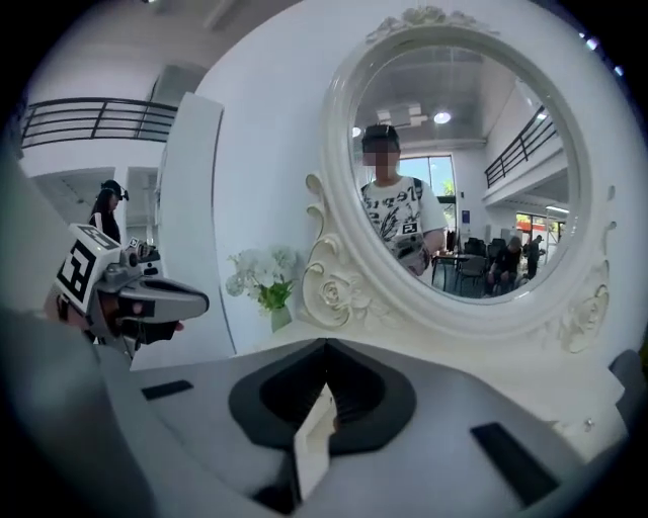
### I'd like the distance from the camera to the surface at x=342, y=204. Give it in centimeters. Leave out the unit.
24.6

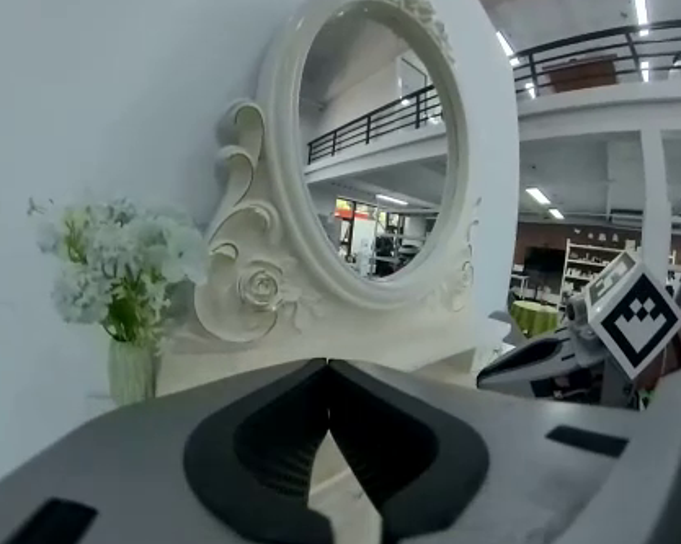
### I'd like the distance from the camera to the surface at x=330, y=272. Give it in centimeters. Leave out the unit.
36.6

